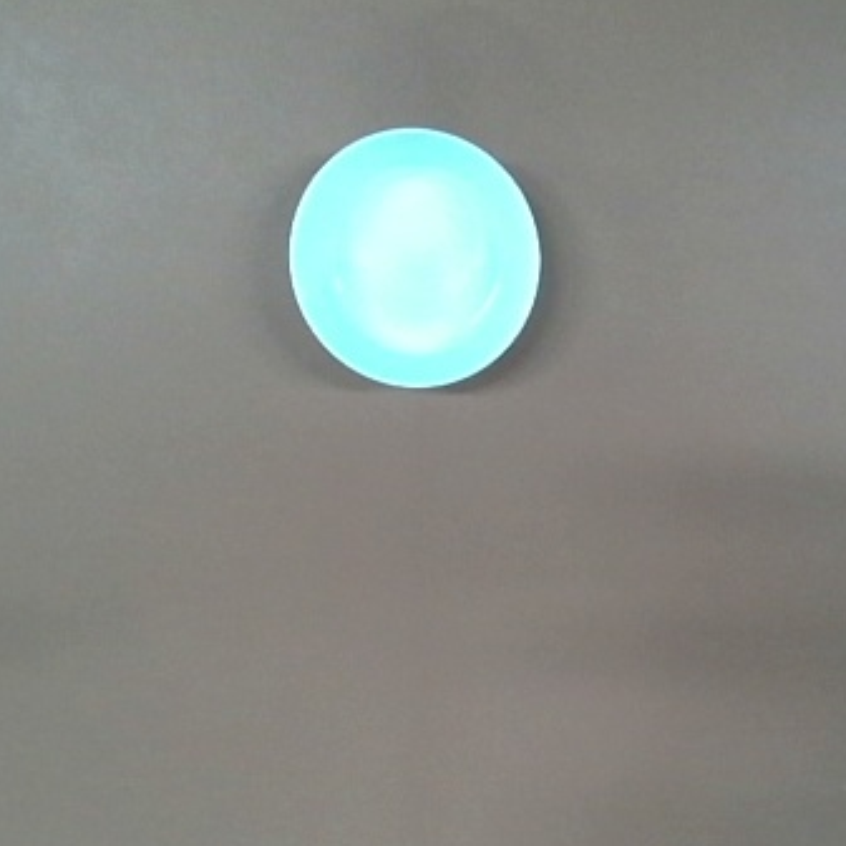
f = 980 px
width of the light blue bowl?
approximately 12.2 centimeters

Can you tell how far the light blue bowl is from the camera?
approximately 50.4 centimeters

